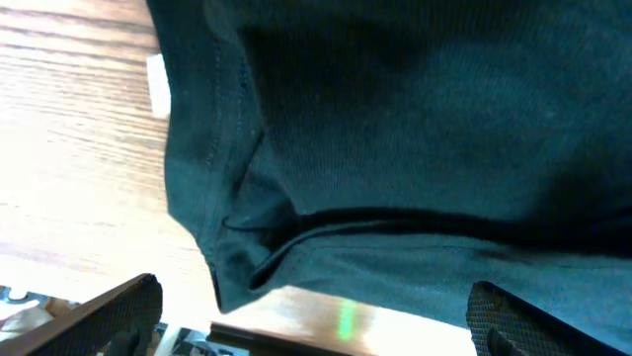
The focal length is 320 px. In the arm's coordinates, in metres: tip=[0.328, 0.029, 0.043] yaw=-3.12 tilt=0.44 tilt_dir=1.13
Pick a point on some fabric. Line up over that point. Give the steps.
Fabric: at (415, 129)
Going straight down, the gripper lands at: (337, 189)
Error right in the picture ≈ 0.022 m
Error up in the picture ≈ 0.029 m
Picture right, in the arm's axes = (cos(yaw), sin(yaw)) = (cos(-3.12), sin(-3.12)) = (-1.000, -0.022)
Picture up, in the arm's axes = (-sin(yaw), cos(yaw)) = (0.022, -1.000)
Move = error right × picture right + error up × picture up = 0.022 × (-1.000, -0.022) + 0.029 × (0.022, -1.000) = (-0.021, -0.029) m
Goal = tip + move = (0.328, 0.029) + (-0.021, -0.029) = (0.307, 0.000) m
Length of the move = √((-0.021)² + (-0.029)²) = 0.036 m
Lined up to begin with (within 0.02 m)? 0.036 ≥ 0.02, so no
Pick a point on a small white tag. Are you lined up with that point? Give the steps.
Small white tag: at (156, 84)
Going straight down, the gripper lands at: (337, 189)
Error right in the picture ≈ -0.067 m
Error up in the picture ≈ 0.030 m
Picture right, in the arm's axes = (cos(yaw), sin(yaw)) = (cos(-3.12), sin(-3.12)) = (-1.000, -0.022)
Picture up, in the arm's axes = (-sin(yaw), cos(yaw)) = (0.022, -1.000)
Move = error right × picture right + error up × picture up = -0.067 × (-1.000, -0.022) + 0.030 × (0.022, -1.000) = (0.068, -0.029) m
Goal = tip + move = (0.328, 0.029) + (0.068, -0.029) = (0.396, 0.000) m
Length of the move = √(0.068² + (-0.029)²) = 0.074 m
Lined up (within 0.02 m)? 0.074 ≥ 0.02, so no
